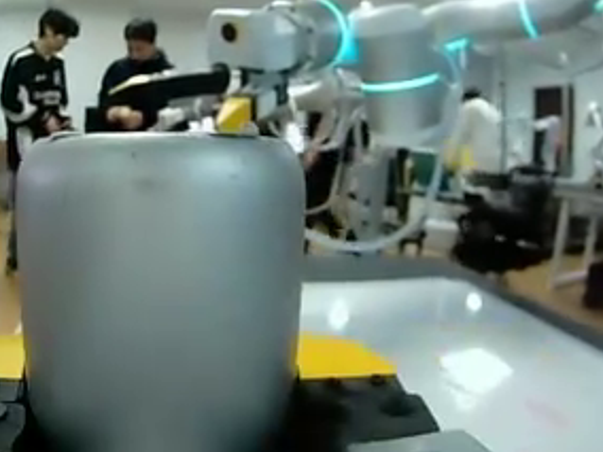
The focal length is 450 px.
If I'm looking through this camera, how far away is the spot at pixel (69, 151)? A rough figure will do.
6 centimetres
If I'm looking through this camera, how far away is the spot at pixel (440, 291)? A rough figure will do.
66 centimetres
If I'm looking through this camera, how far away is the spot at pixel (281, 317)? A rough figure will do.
8 centimetres
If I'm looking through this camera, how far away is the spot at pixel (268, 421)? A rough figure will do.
8 centimetres
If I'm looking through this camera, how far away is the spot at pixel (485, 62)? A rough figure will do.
481 centimetres
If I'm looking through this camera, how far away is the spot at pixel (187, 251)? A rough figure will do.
7 centimetres
